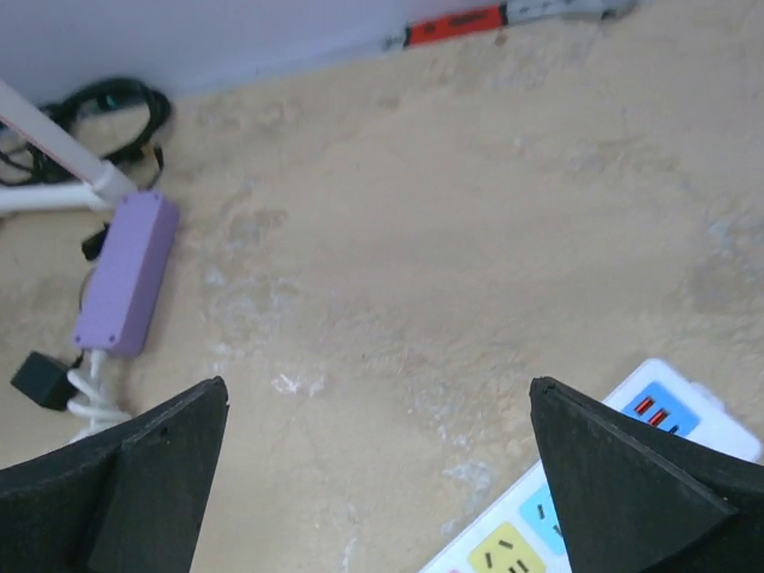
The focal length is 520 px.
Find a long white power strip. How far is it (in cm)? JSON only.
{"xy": [511, 542], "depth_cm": 30.4}
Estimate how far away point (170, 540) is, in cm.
10.7
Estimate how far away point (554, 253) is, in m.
0.401
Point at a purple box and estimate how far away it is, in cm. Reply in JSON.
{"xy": [121, 295], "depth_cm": 45.2}
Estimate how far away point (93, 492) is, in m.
0.079
